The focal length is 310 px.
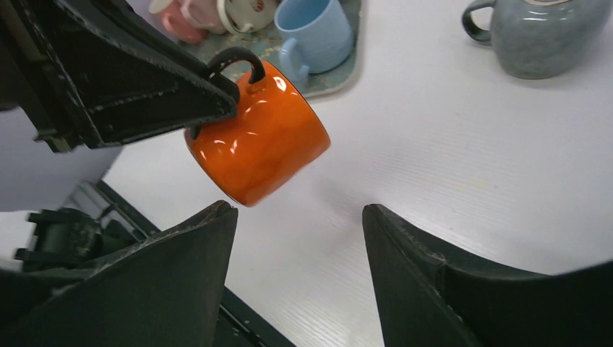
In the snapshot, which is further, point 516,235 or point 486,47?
point 486,47

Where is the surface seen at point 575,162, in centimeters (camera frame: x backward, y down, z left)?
(-29.3, -0.9, -25.8)

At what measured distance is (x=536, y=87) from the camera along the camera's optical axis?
1.106 feet

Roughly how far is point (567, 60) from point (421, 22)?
199mm

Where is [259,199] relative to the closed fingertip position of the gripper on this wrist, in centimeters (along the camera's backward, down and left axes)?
(-8.3, 0.2, 3.0)

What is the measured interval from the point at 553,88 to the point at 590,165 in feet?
0.31

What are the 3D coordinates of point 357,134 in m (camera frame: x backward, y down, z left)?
(-0.415, -0.050, -0.071)

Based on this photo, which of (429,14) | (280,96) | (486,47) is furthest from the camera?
(429,14)

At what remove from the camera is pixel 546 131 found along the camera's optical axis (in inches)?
12.40

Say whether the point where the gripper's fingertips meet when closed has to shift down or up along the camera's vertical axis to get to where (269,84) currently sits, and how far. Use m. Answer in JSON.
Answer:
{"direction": "up", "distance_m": 0.078}

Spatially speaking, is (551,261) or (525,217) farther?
(525,217)

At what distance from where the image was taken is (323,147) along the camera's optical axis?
235mm

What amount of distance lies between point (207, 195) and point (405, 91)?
1.085 ft

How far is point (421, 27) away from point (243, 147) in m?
0.37

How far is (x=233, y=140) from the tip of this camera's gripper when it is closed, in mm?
82

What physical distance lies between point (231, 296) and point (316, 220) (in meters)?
0.15

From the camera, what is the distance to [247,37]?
0.62 metres

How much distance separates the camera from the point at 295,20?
1.570 ft

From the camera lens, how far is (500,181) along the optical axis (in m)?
0.32

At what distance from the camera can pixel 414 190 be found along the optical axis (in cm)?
35.0

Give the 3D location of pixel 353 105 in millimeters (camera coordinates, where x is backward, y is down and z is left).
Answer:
(-438, -93, -70)

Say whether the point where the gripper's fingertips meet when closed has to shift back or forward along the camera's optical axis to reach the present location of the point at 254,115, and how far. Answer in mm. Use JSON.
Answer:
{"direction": "forward", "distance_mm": 57}

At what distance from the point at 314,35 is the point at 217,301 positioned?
1.269 feet

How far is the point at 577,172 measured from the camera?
28.9 cm

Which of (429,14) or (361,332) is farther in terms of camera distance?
(429,14)

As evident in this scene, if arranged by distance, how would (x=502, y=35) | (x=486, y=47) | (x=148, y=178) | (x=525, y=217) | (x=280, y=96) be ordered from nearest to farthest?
(x=280, y=96) → (x=525, y=217) → (x=502, y=35) → (x=486, y=47) → (x=148, y=178)

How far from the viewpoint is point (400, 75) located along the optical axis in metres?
0.42
